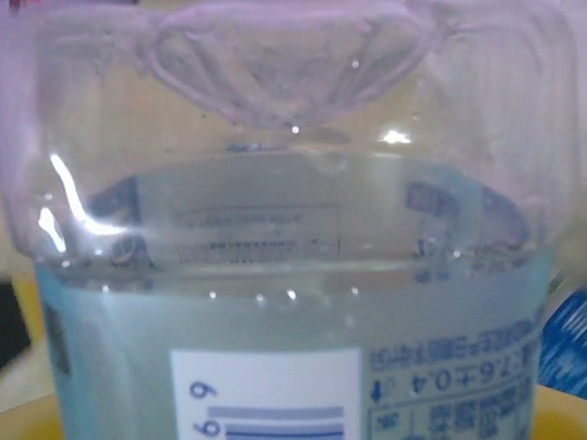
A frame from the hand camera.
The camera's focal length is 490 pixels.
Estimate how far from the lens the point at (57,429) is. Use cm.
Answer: About 6.9cm.
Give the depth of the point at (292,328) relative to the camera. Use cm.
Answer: It's 3.3cm away.
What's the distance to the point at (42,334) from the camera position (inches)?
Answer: Looks like 9.3in.
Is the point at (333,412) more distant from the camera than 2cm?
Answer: yes
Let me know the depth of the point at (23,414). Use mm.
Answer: It's about 73mm away.
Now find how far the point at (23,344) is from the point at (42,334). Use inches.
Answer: roughly 0.4in
